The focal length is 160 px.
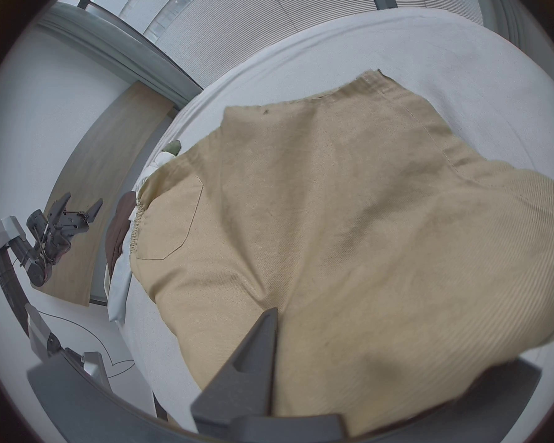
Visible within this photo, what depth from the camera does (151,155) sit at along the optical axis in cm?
83.7

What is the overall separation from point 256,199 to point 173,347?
8.25 inches

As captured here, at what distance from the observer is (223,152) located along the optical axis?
154 millimetres

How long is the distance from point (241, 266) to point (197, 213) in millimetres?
91

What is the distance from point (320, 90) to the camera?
166mm

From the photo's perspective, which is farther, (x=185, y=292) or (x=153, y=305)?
(x=153, y=305)

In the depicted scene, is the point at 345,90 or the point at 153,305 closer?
the point at 345,90

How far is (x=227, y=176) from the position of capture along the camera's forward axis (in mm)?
139

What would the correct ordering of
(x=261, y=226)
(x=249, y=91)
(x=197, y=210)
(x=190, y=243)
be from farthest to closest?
(x=249, y=91)
(x=197, y=210)
(x=190, y=243)
(x=261, y=226)

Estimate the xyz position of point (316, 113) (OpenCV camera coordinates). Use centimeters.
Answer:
(3.7, -10.2, 13.3)

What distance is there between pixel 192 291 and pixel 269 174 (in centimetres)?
11.1

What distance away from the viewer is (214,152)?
0.559ft

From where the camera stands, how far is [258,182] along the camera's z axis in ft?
0.392

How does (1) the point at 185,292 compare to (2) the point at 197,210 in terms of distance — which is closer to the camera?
(1) the point at 185,292

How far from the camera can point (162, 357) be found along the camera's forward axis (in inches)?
6.00

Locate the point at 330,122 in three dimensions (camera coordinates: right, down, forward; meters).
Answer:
(0.045, -0.086, 0.123)

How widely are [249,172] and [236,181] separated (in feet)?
0.046

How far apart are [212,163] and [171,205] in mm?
83

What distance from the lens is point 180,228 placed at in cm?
16.4

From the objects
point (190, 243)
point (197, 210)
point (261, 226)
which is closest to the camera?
point (261, 226)

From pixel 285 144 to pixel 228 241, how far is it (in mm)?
90

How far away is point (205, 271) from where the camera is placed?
11.8cm

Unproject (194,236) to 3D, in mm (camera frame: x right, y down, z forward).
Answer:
(-82, 14, 150)
